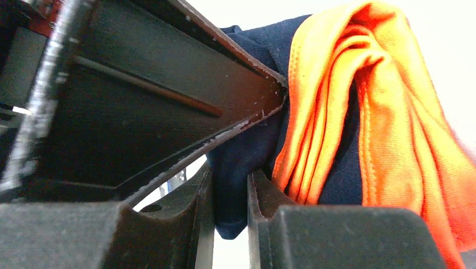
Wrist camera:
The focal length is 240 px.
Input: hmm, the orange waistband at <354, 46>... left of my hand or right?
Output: right
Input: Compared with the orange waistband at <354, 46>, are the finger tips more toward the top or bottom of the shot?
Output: bottom
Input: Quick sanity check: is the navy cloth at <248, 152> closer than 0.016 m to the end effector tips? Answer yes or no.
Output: no
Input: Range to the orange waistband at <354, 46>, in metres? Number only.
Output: 0.088
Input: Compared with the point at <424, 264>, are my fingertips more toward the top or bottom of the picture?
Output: top
